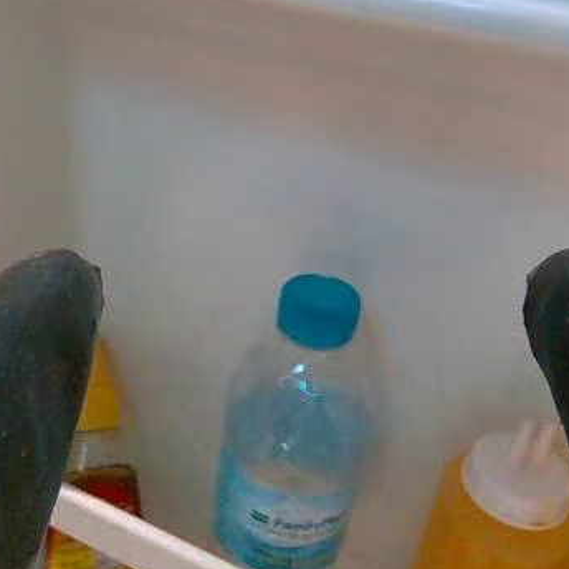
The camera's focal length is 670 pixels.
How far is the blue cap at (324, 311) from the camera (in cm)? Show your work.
Real size ≈ 2.9 cm
Opposite edges: (278, 311), (359, 311)
Size in the image = 359 − 278 = 81 px
Distance = focal length × real size ÷ size in the image = 670 × 2.9 ÷ 81 = 24.0 cm
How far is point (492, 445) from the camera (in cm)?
24.1
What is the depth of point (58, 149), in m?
0.280
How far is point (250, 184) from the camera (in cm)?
25.9
